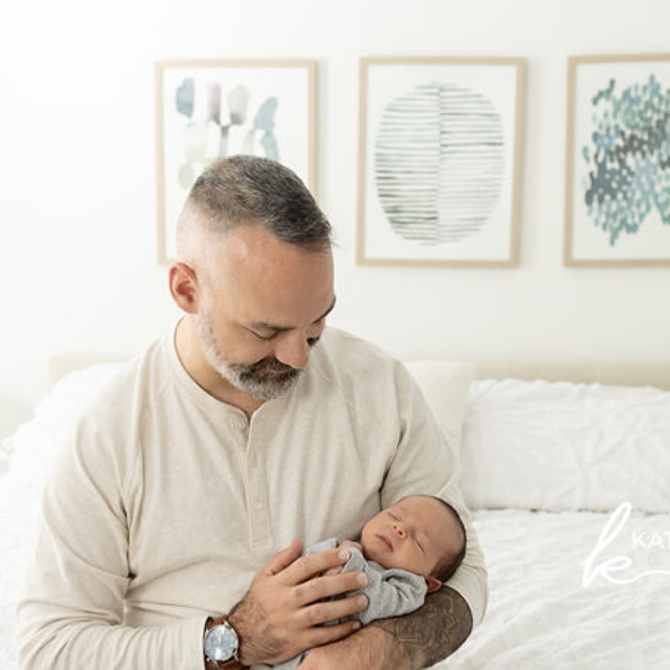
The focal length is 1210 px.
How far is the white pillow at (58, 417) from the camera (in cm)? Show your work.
Edges: (101, 360), (17, 481)
Actual span ≈ 35.9 cm
Span in pixels = sqrt((101 - 17)^2 + (481 - 360)^2) = 147 px
Depth = focal length * actual span / span in pixels = 1210 * 35.9 / 147 = 295.5 cm
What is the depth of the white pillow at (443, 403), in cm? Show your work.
Edges: (407, 361), (461, 454)
Actual span ≈ 25.8 cm
Span in pixels = sqrt((461 - 407)^2 + (454 - 361)^2) = 108 px
Depth = focal length * actual span / span in pixels = 1210 * 25.8 / 108 = 289.1 cm
